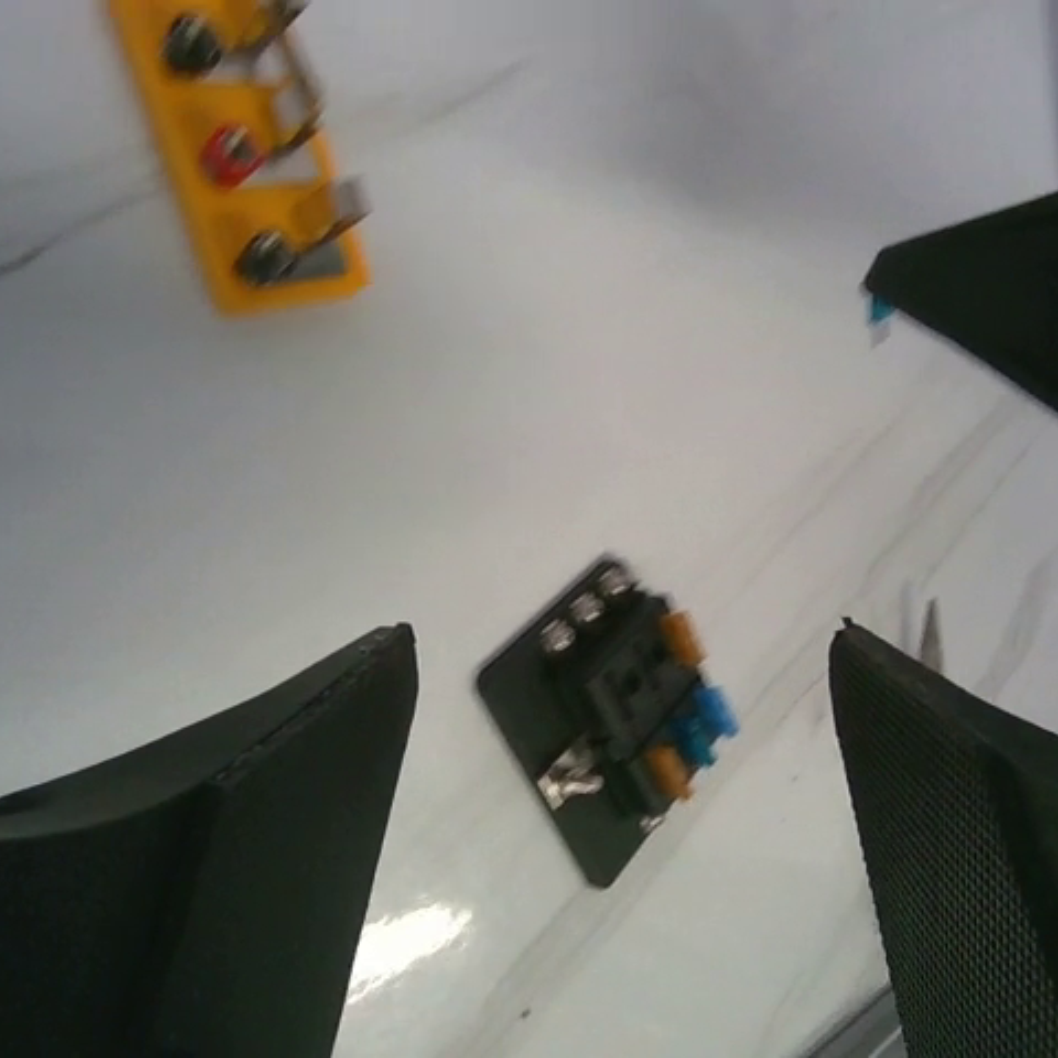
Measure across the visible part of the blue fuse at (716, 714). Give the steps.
Physical size ~ 1.9 cm
Edge pixels: (701, 686), (729, 737)
Size in pixels = sqrt((729 - 701)**2 + (737 - 686)**2) = 58 px
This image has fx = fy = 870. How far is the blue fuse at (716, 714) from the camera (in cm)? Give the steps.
Depth = focal length * physical size / size in pixels = 870 * 1.9 / 58 = 28.5 cm
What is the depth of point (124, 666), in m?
0.185
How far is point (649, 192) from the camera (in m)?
0.319
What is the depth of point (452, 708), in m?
0.243
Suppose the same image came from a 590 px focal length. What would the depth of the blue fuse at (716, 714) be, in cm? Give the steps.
Depth = focal length * physical size / size in pixels = 590 * 1.9 / 58 = 19.3 cm
